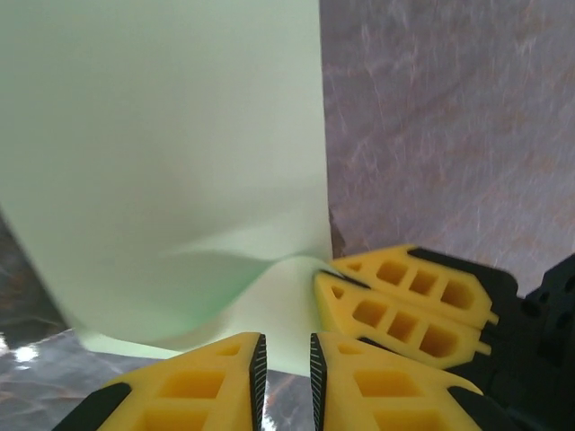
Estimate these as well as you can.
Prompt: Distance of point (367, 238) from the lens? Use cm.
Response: 17.1 cm

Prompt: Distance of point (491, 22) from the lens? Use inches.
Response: 7.4 in

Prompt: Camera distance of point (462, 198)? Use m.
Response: 0.228 m

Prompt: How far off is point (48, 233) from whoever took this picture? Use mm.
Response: 84 mm

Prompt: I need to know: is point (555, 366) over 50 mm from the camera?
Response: yes

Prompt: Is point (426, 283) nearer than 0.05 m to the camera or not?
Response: no

